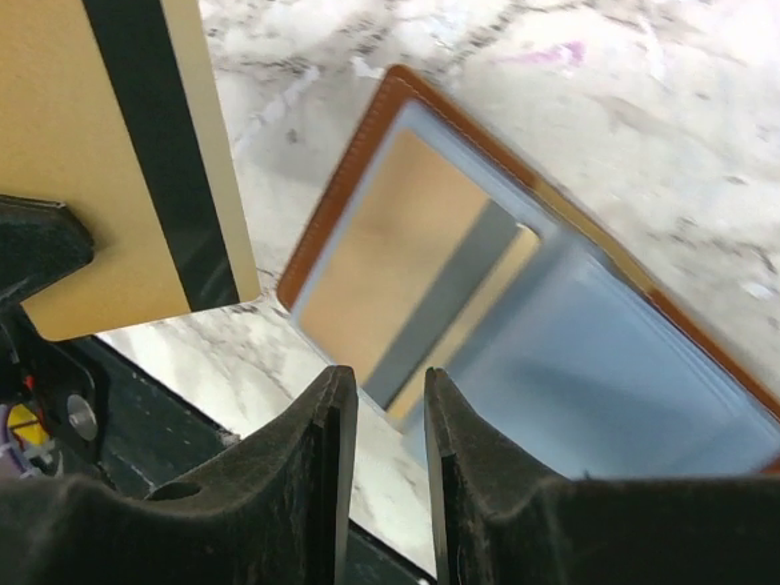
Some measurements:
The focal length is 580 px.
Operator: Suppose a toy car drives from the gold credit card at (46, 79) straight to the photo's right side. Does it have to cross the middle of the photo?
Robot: Yes.
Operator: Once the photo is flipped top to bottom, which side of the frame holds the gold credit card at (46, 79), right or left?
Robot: Left.
